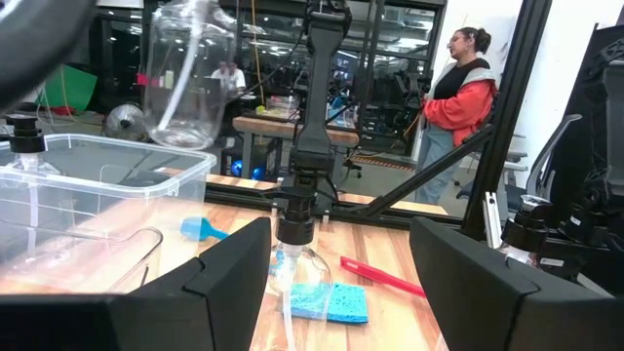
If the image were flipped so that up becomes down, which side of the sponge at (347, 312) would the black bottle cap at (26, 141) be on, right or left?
left
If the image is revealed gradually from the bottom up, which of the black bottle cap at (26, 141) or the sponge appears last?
the black bottle cap
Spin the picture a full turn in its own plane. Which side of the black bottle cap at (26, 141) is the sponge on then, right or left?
right
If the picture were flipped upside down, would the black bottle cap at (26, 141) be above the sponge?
no
